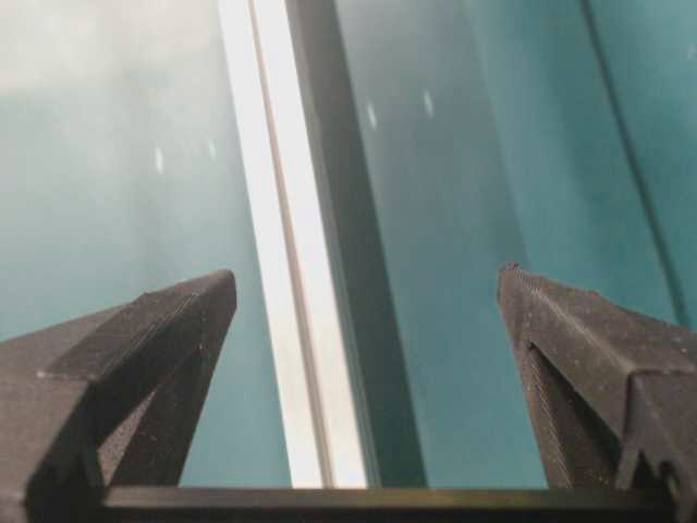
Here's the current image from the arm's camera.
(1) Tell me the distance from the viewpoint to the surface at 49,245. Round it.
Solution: about 37 cm
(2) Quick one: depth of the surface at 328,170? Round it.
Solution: about 37 cm
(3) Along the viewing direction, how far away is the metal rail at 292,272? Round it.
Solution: about 34 cm
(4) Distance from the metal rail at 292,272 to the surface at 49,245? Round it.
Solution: about 14 cm
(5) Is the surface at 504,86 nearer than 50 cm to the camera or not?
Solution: yep
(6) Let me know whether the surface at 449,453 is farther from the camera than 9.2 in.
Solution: yep
